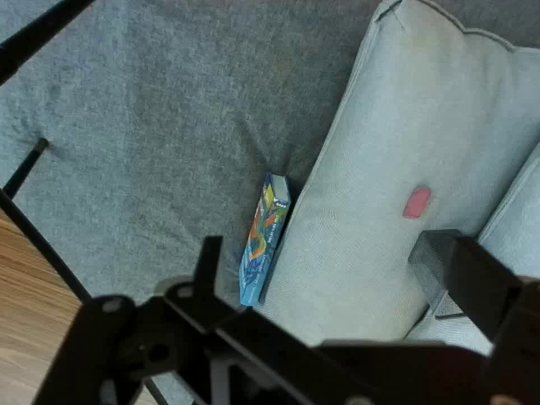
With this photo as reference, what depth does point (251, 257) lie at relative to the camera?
0.817 m

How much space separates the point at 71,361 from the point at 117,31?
0.745 meters

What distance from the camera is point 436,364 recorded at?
90 mm

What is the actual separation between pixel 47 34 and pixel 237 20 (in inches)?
11.60

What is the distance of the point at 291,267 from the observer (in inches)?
29.60

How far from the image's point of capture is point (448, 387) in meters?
0.084

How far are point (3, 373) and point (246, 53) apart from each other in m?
0.564

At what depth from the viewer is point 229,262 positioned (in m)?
0.956

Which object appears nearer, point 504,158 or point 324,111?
point 504,158

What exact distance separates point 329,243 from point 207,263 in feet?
1.859

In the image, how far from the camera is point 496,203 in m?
0.626

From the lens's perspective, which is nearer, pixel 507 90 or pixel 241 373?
pixel 241 373

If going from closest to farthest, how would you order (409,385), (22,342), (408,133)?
(409,385)
(22,342)
(408,133)

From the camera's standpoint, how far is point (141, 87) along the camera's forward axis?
765 mm

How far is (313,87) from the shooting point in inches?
27.92

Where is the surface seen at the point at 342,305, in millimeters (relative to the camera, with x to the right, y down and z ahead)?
(131, 186, 745)

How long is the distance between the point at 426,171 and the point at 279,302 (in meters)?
0.372

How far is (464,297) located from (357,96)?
1.567 feet

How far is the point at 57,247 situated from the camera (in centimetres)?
99.8

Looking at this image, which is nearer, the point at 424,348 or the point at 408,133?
the point at 424,348

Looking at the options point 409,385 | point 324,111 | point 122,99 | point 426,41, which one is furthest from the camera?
point 122,99

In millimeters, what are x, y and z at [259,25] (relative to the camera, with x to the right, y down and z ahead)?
(-17, -283, 660)

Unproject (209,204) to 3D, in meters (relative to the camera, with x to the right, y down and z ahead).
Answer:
(-0.131, 0.004, 0.888)
